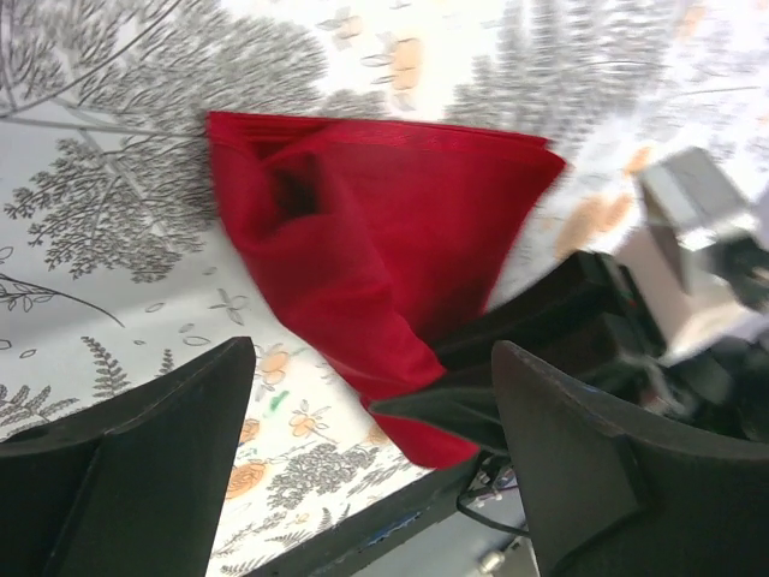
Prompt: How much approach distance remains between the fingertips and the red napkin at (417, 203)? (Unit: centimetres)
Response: 7.5 cm

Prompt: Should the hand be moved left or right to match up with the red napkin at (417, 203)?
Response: right

